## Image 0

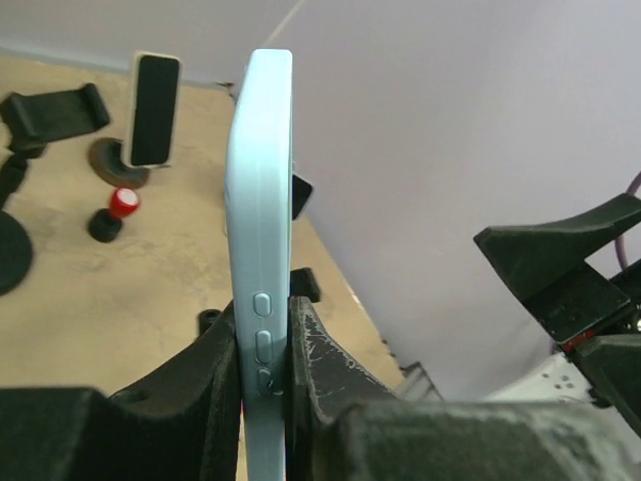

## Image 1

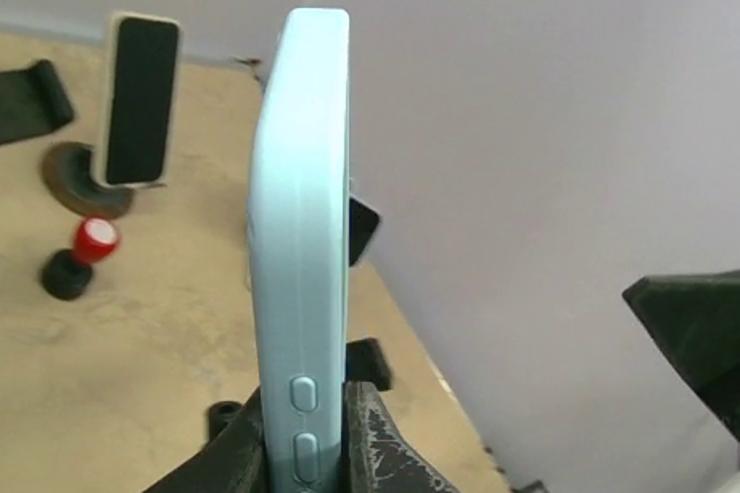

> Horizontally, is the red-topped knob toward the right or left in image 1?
Left.
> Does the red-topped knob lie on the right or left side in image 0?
Left.
